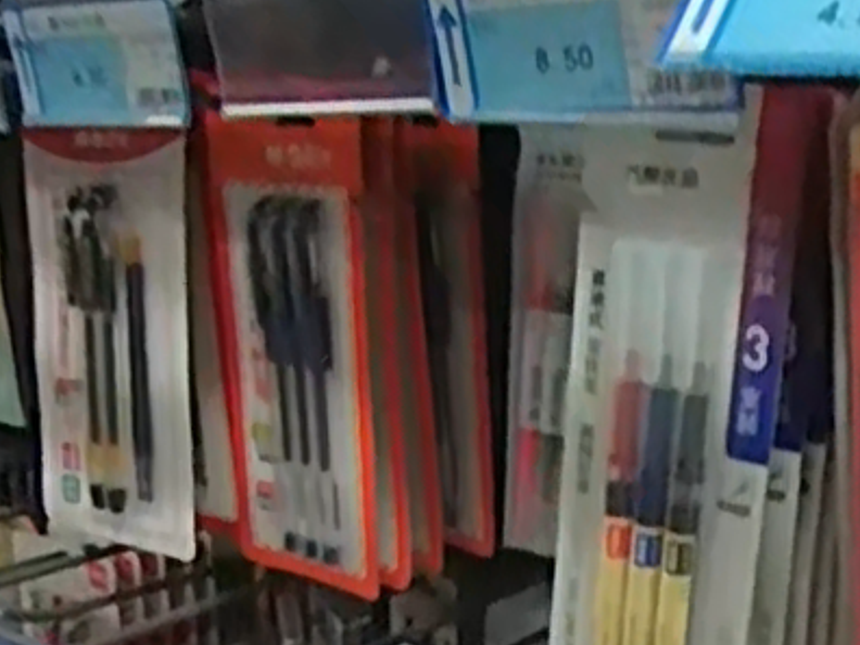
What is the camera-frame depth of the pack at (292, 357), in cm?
54.4
